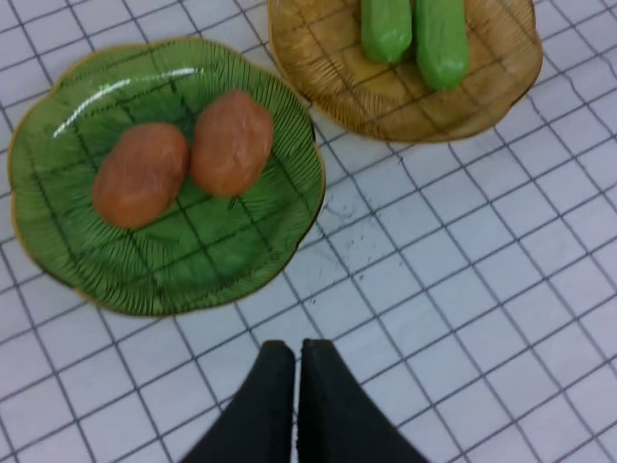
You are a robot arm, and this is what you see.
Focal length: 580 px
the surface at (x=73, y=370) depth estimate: 43.4 cm
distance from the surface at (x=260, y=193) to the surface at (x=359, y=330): 14.2 cm
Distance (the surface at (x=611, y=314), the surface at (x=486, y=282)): 10.7 cm
